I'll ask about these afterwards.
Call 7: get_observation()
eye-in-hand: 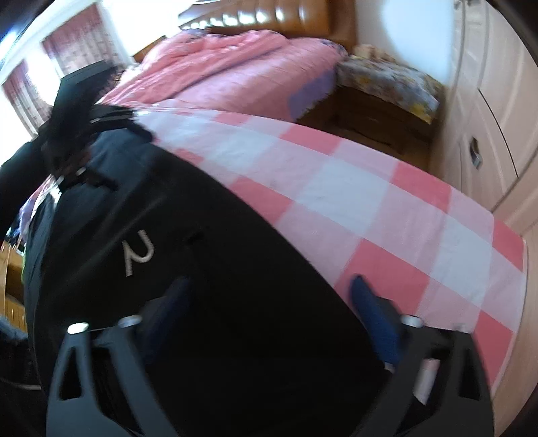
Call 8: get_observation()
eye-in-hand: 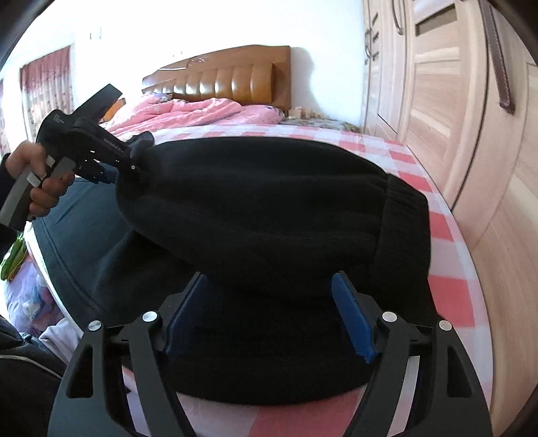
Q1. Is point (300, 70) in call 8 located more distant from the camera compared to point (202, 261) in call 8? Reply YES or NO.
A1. YES

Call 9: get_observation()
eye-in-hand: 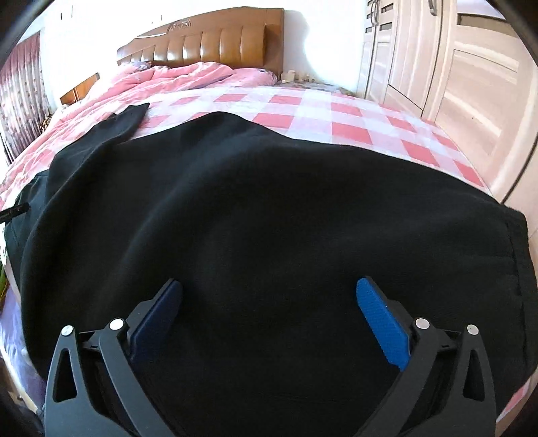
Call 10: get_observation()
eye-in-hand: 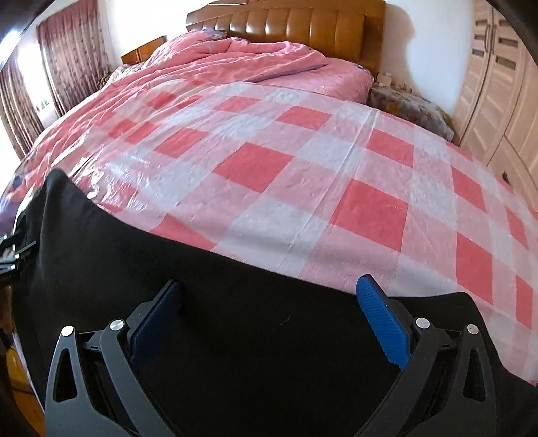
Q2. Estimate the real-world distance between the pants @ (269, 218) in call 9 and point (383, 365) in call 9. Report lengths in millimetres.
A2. I get 112 mm.

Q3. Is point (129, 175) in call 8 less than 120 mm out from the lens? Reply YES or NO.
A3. NO

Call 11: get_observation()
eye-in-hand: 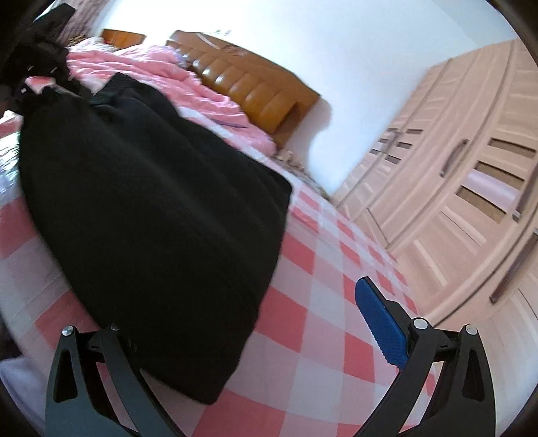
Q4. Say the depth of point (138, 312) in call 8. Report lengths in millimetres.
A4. 119 mm or so.

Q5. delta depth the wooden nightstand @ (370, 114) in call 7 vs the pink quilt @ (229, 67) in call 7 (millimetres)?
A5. Something like 215 mm.

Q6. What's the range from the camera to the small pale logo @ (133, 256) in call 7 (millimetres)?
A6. Maybe 146 mm.

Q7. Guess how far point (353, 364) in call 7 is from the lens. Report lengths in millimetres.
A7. That's 85 mm.

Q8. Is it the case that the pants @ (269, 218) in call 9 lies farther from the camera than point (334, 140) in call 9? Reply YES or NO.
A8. NO

